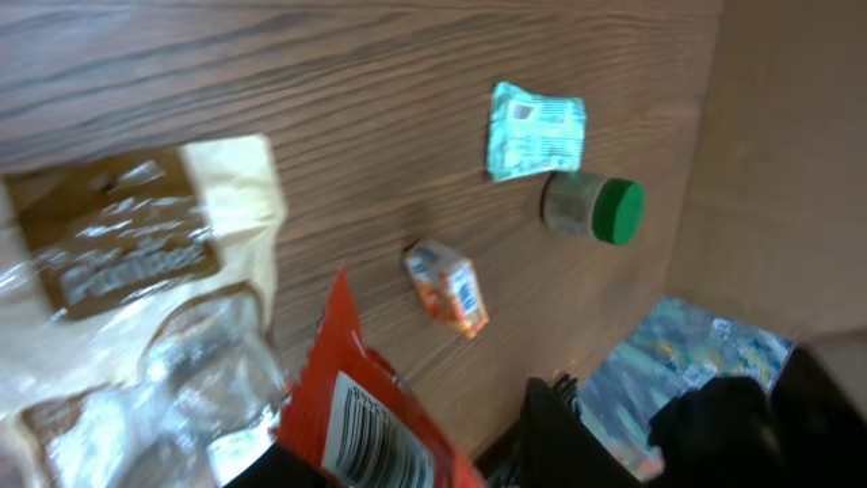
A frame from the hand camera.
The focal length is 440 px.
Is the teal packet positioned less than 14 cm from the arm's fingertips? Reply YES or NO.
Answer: NO
